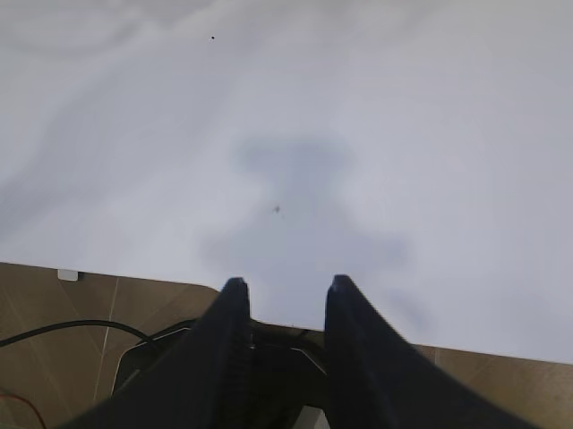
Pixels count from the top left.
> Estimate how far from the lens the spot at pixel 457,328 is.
Its depth is about 33.8 cm.
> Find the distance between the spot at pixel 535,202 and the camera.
34.9 cm.
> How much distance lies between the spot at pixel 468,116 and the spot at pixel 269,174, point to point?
About 17.8 cm.
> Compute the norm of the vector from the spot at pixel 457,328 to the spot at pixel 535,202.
Straight line: 11.7 cm.
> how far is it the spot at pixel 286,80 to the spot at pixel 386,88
I'd say 9.3 cm.
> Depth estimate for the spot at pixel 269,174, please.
Roughly 39.4 cm from the viewpoint.
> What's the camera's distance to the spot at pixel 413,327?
I'd estimate 34.3 cm.
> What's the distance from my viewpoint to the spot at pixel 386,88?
I'd say 39.3 cm.
